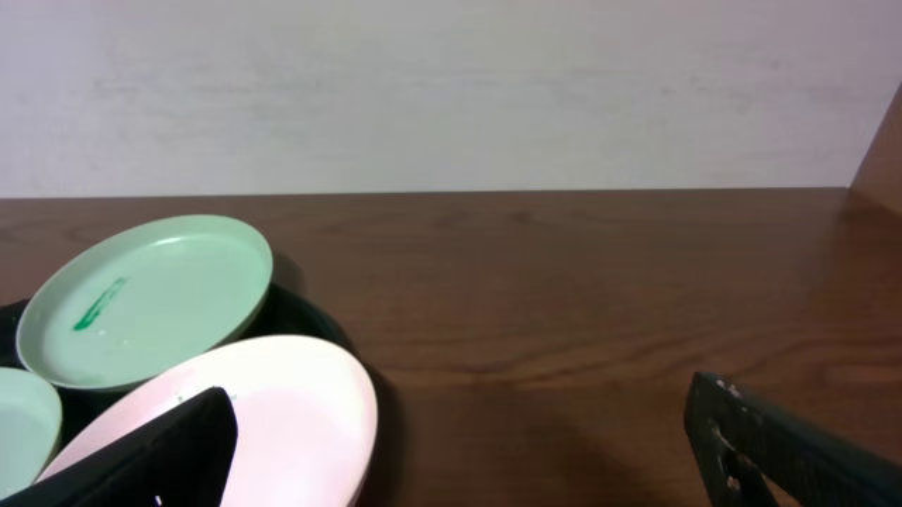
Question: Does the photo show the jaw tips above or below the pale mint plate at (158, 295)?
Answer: below

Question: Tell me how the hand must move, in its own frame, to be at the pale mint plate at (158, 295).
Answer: left: 9.6 in, down: 4.8 in and forward: 10.2 in

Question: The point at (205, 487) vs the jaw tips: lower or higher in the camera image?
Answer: lower

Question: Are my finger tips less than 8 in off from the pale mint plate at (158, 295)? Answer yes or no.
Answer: no

